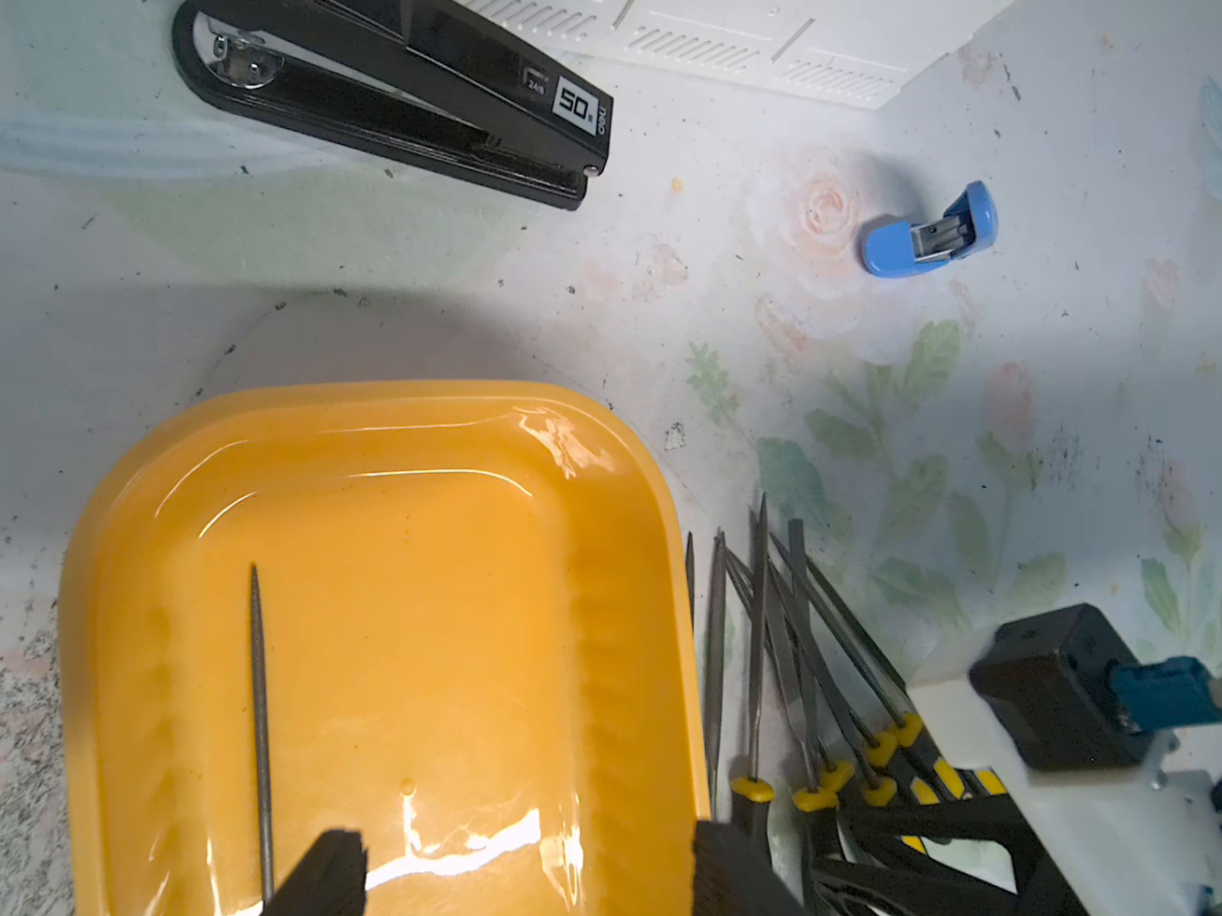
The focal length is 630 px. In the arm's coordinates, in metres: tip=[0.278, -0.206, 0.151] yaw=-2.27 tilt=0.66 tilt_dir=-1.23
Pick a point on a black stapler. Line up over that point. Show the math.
Black stapler: pixel (319, 45)
Spot straight below the gripper: (385, 662)
Offset right in the image ≈ -0.030 m
Offset up in the image ≈ 0.180 m
Image right, in the arm's axes = (cos(yaw), sin(yaw)) = (cos(-2.27), sin(-2.27)) = (-0.644, -0.765)
Image up, in the arm's axes = (-sin(yaw), cos(yaw)) = (0.765, -0.644)
Move = offset right · image right + offset up · image up = -0.030 · (-0.644, -0.765) + 0.180 · (0.765, -0.644) = (0.157, -0.093) m
Goal = tip + move = (0.278, -0.206) + (0.157, -0.093) = (0.435, -0.299) m
Length of the move = √(0.157² + (-0.093)²) = 0.182 m
Lined up to begin with (within 0.02 m)? 0.182 ≥ 0.02, so no
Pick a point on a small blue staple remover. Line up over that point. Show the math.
Small blue staple remover: pixel (905, 250)
Spot straight below the gripper: (385, 662)
Offset right in the image ≈ 0.249 m
Offset up in the image ≈ 0.174 m
Image right, in the arm's axes = (cos(yaw), sin(yaw)) = (cos(-2.27), sin(-2.27)) = (-0.644, -0.765)
Image up, in the arm's axes = (-sin(yaw), cos(yaw)) = (0.765, -0.644)
Move = offset right · image right + offset up · image up = 0.249 · (-0.644, -0.765) + 0.174 · (0.765, -0.644) = (-0.027, -0.303) m
Goal = tip + move = (0.278, -0.206) + (-0.027, -0.303) = (0.251, -0.509) m
Length of the move = √((-0.027)² + (-0.303)²) = 0.304 m
Lined up to begin with (within 0.02 m)? 0.304 ≥ 0.02, so no
